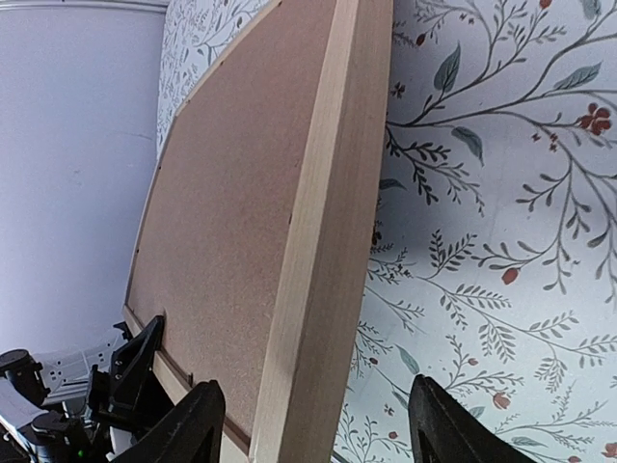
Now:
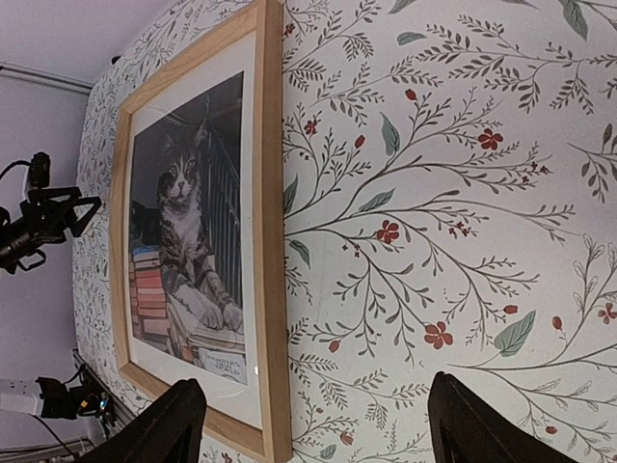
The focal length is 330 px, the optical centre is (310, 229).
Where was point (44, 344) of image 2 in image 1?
[128, 272]
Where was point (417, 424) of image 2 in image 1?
[600, 390]
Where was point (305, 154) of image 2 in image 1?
[468, 17]
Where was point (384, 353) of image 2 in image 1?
[579, 289]
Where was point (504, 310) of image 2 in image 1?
out of view
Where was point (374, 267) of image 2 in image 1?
[577, 167]
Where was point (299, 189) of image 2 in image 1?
[463, 60]
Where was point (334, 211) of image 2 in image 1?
[518, 88]
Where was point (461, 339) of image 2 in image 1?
out of view
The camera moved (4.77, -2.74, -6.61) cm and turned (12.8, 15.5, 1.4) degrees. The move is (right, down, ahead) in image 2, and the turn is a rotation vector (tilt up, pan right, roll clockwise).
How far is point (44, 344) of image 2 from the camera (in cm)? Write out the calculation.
Match in image 1: (128, 272)
Lens distortion: too large to triangulate
Depth by eye ≈ 63.7 cm
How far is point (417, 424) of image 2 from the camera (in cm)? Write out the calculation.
Match in image 1: (600, 390)
Lens distortion: too large to triangulate
Depth by eye ≈ 19.3 cm
